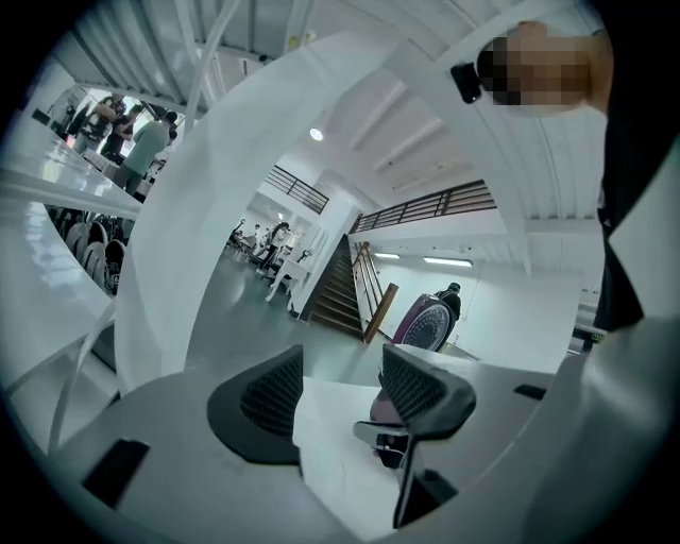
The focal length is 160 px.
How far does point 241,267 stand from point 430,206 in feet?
14.803

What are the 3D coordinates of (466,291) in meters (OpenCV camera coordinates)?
(2.570, 0.476, 2.856)

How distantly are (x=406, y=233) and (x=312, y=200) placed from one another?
3.900 m

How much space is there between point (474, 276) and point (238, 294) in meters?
4.416

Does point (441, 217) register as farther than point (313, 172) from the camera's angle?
No

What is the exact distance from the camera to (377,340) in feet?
11.338

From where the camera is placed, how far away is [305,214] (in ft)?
18.628

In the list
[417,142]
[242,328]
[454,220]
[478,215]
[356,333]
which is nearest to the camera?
[242,328]

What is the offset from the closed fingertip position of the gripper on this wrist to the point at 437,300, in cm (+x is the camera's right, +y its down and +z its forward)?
(28.9, 4.6, 35.4)

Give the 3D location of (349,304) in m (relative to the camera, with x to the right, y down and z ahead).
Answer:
(0.110, 0.796, 3.530)

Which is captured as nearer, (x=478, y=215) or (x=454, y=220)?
(x=478, y=215)

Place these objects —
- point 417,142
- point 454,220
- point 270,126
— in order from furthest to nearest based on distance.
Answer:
point 417,142 → point 454,220 → point 270,126

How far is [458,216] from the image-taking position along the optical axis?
7.763ft

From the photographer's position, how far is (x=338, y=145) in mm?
5215

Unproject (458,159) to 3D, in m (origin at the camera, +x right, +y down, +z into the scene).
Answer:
(3.468, -3.321, 3.676)

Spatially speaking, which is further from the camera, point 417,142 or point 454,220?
point 417,142

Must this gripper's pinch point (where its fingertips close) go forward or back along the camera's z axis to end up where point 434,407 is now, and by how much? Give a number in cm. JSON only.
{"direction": "back", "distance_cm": 6.2}

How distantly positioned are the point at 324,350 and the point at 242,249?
4.229 metres

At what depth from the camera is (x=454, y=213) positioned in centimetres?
252.4

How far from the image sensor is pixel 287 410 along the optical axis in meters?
0.070

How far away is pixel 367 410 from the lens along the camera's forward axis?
47.4 cm

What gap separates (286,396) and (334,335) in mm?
2741

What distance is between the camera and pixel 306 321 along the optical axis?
8.081ft

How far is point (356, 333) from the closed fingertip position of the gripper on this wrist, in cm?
315.7

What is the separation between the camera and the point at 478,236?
199.0 centimetres

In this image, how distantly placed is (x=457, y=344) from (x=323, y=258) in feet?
9.734

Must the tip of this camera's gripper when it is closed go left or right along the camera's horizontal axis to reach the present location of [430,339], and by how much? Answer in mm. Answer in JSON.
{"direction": "right", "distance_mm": 314}
